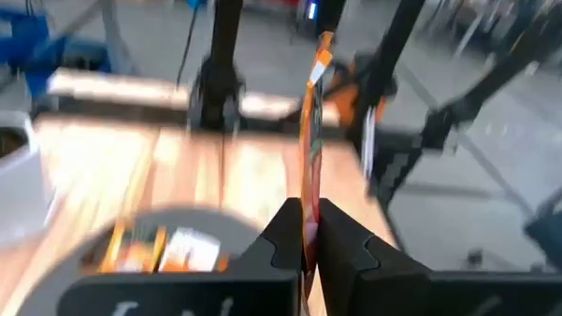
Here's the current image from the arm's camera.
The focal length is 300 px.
> For this image, is the surface at (521, 211) less than 4 m away from the camera?
yes
> Please tell me the depth of the sachet at (313, 122) as seen from the camera. Give it in m.
0.10 m, roughly.
> How far away from the viewer does the surface at (519, 194) sit (m)?
The camera is 2.27 m from the surface at (519, 194).
